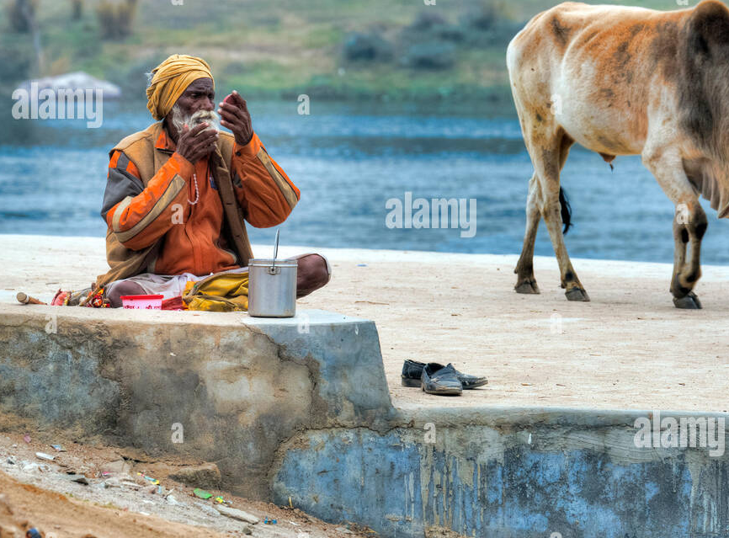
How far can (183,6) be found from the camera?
219ft

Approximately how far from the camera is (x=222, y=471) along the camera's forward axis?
5.62m

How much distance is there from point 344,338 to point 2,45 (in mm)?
63232

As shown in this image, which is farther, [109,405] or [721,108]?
[721,108]

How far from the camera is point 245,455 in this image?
18.5 ft

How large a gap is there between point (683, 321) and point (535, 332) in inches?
46.6

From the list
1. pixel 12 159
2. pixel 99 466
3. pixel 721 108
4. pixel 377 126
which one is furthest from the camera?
pixel 377 126

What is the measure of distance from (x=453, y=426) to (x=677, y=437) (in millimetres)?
911

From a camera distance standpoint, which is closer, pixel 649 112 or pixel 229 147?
pixel 229 147

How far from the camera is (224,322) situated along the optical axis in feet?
18.2

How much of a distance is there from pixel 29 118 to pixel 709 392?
6452 centimetres

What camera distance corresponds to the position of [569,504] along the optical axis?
5.66 metres

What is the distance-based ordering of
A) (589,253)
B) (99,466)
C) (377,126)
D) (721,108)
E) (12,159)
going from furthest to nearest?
(377,126)
(12,159)
(589,253)
(721,108)
(99,466)

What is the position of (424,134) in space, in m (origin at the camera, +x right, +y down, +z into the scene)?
(2.59, -5.79, 59.10)

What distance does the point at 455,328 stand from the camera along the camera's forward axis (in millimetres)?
8261

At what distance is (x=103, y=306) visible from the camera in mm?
6139

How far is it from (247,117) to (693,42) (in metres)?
4.63

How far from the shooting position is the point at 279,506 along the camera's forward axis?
18.7 ft

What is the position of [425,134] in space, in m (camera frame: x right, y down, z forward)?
(2.63, -5.81, 59.23)

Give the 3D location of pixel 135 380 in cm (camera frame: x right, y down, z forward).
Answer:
(-92, 45, 558)

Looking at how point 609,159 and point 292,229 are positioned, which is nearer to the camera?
point 609,159

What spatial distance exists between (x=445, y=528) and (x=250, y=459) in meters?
0.86

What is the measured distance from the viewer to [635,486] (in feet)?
18.4
